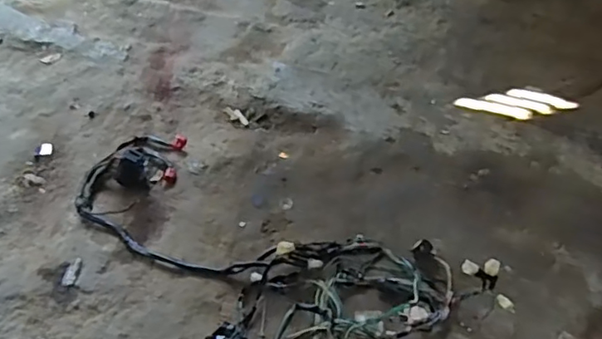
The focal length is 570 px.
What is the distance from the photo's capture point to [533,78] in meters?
1.358

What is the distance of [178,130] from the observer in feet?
4.026

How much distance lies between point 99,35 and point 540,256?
1.132 meters

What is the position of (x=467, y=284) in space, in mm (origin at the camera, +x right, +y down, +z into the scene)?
(282, 196, 963)

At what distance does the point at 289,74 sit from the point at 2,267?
0.723 m

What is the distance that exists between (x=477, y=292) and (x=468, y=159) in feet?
1.148

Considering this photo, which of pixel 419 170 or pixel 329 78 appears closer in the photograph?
pixel 419 170

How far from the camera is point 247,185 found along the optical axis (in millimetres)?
1128

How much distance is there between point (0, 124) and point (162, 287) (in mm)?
565

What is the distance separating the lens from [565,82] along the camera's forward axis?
132.5cm

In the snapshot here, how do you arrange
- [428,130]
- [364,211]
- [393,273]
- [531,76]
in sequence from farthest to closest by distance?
[531,76]
[428,130]
[364,211]
[393,273]

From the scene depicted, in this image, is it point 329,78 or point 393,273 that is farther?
point 329,78

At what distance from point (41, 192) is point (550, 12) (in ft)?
4.502

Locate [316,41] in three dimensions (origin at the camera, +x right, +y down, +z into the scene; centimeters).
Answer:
(4.0, -32.3, 144.1)

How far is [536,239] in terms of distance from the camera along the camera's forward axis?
1.049m

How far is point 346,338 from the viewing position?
869mm

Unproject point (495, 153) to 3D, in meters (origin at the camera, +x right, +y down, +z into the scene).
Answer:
(0.411, -0.033, 1.203)

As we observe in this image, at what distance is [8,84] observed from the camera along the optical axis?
1.296m

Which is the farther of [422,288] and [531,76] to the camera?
[531,76]

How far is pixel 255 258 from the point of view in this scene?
982 mm

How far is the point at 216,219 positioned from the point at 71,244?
0.853ft

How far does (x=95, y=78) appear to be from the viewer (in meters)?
1.306

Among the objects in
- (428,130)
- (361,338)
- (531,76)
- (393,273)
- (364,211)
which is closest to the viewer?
(361,338)
